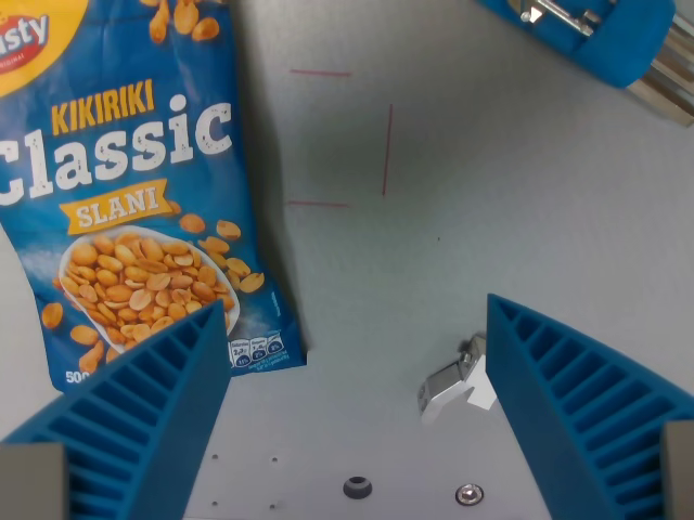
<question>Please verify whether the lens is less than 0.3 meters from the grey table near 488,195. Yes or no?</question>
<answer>no</answer>
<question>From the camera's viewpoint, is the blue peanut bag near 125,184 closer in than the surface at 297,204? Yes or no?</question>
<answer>yes</answer>
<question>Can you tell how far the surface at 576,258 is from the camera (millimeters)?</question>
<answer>Depth: 409 millimeters.</answer>
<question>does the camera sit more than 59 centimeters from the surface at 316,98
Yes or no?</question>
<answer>no</answer>
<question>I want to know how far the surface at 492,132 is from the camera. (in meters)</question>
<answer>It's 0.371 meters away.</answer>
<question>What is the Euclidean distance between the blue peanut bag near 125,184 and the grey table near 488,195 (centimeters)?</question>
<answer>~20.4 centimeters</answer>
